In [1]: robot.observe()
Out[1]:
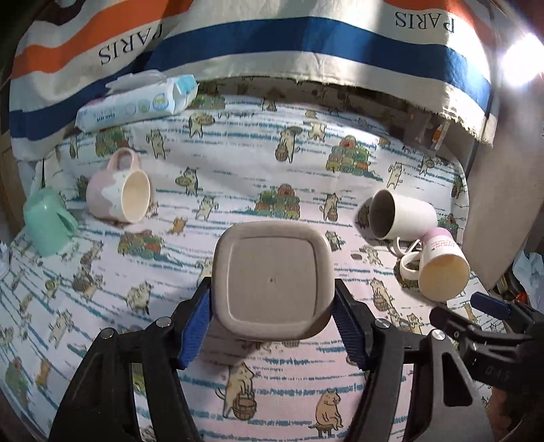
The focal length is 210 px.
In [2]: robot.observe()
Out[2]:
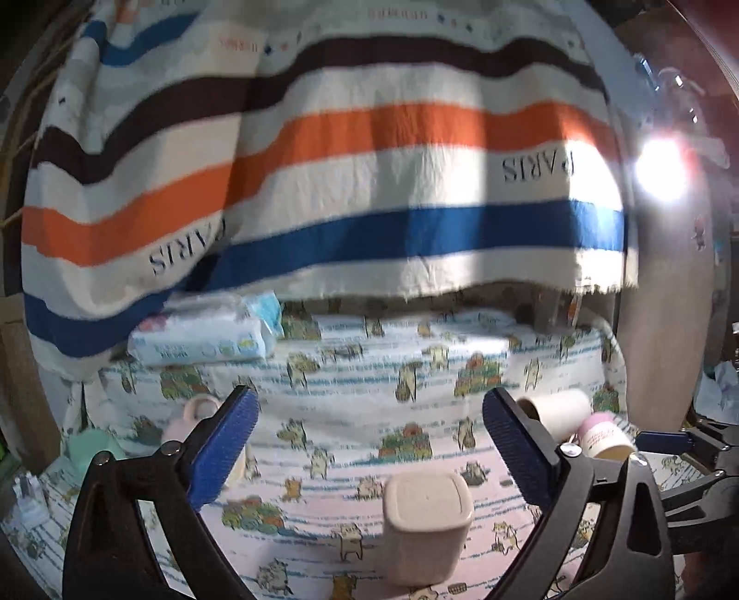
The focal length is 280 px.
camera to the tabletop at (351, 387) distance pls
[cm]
approx. 32.7 cm
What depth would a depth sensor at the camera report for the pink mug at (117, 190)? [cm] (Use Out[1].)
approx. 22.7 cm
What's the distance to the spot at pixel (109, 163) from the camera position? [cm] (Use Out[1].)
approx. 25.4 cm
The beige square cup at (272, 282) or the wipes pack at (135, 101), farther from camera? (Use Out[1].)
the wipes pack
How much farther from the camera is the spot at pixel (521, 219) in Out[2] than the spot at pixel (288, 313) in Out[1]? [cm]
24.9 cm
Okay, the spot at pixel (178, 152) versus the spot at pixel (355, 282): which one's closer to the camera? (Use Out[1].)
the spot at pixel (355, 282)
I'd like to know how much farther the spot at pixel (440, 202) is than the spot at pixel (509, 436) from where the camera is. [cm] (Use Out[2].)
approx. 23.1 cm
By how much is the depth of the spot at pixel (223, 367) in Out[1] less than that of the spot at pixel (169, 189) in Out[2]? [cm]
10.4 cm
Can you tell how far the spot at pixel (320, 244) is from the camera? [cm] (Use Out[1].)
approx. 10.9 cm
